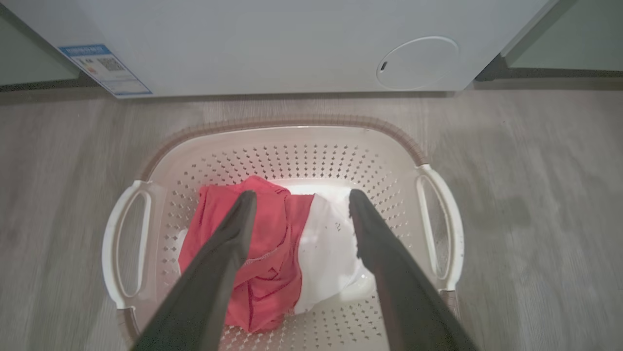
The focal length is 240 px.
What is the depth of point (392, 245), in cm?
7.4
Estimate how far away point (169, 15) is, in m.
0.262
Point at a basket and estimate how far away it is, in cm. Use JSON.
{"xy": [292, 122], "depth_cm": 27.1}
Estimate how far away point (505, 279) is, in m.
0.358
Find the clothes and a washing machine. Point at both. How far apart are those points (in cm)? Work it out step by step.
Clothes: pixel (263, 244), depth ~ 28.0 cm
Washing machine: pixel (243, 39), depth ~ 29.8 cm
Difference in the image plane ~ 25.2 cm
Depth difference = 29.8 - 28.0 = 1.8 cm
Total distance = sqrt(difference in the image plane**2 + depth difference**2) = sqrt(25.2**2 + 1.8**2) = 25.3 cm
